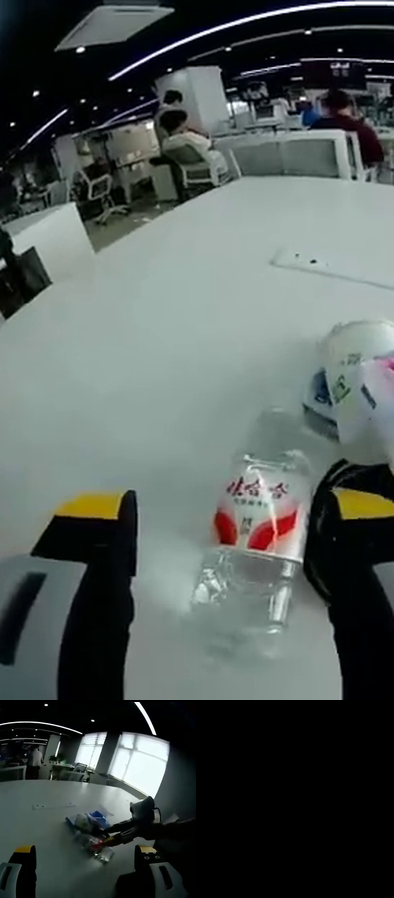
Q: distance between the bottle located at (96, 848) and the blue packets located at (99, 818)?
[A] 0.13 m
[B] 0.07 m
A
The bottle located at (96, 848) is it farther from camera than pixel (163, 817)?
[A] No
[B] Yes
A
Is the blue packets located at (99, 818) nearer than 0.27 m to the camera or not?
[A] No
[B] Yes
A
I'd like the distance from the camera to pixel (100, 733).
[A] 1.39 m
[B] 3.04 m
B
